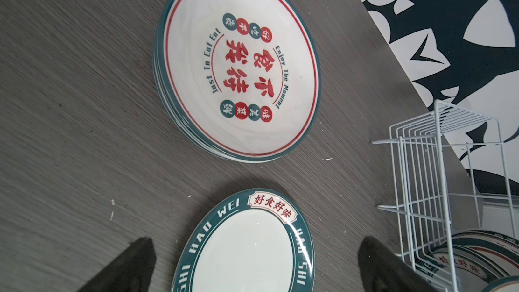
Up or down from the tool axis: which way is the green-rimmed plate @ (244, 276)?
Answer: down
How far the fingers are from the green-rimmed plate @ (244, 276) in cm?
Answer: 18.9
